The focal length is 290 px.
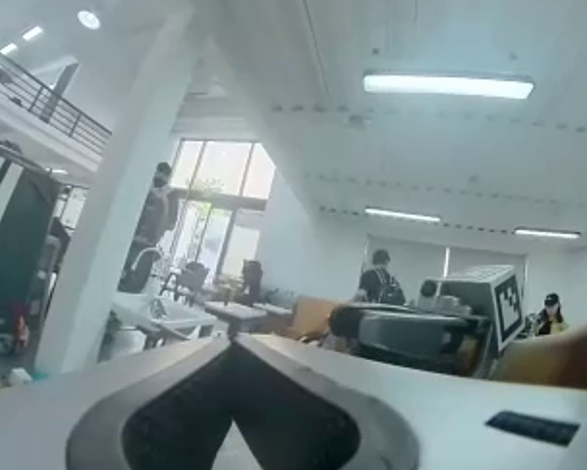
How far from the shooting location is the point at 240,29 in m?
1.897

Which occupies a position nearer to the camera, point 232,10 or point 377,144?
point 232,10

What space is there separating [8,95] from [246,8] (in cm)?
574.8

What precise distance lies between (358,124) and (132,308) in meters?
2.143

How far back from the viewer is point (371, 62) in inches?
80.96

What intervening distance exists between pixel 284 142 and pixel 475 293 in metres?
3.431

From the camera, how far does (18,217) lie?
104.7 cm

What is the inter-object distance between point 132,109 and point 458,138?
3003 mm

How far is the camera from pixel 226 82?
2.178m

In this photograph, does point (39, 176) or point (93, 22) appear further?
point (93, 22)

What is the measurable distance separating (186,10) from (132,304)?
177.9cm

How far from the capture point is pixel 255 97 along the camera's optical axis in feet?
8.278

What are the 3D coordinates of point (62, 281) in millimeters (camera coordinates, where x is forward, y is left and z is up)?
(1122, 1062, -255)

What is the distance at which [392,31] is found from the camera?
1733 millimetres

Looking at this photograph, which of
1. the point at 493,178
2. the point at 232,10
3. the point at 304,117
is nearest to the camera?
the point at 232,10

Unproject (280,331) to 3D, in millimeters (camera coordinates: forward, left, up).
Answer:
(3616, 135, -1196)

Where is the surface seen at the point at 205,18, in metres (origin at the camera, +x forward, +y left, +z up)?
(1.524, 0.526, 1.401)

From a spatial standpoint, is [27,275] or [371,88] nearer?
[27,275]

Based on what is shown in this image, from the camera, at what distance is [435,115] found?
2.535m

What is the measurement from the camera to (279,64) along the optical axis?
224.7 cm

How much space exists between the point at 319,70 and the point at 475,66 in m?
1.230

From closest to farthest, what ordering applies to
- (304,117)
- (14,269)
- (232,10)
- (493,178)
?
(14,269) → (232,10) → (304,117) → (493,178)

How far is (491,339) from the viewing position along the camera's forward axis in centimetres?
23.8
